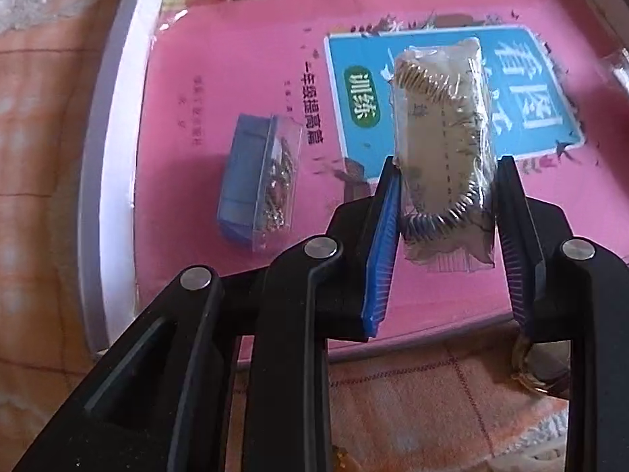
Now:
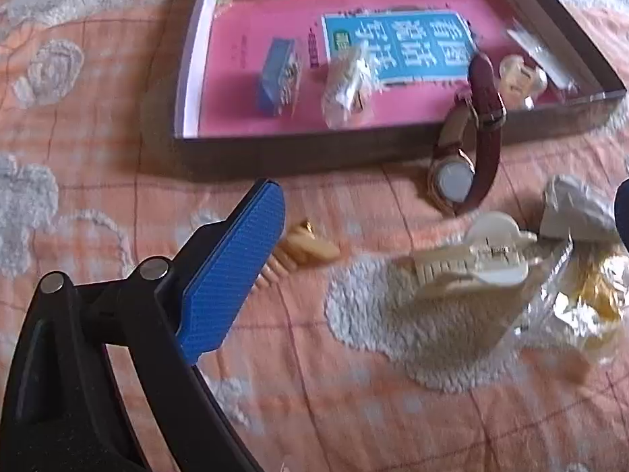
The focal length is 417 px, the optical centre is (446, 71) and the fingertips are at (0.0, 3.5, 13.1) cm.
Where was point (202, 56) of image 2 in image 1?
[132, 120]
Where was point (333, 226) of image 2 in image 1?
[375, 445]
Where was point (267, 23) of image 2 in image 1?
[237, 50]
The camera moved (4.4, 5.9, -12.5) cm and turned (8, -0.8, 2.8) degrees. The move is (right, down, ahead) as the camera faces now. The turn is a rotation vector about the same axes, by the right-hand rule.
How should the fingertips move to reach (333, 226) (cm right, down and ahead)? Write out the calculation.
Same point in image 1: (375, 445)
Lens distortion: too large to triangulate
Estimated depth ≈ 20.5 cm
Right of the camera ≈ -6.0 cm
Down from the camera ≈ 8.2 cm
Offset = (right, down, depth) − fingertips = (-6.0, 8.2, 20.5) − (0.0, 3.5, 13.1) = (-6.0, 4.7, 7.4) cm
Would the fingertips close on that exact spot? no
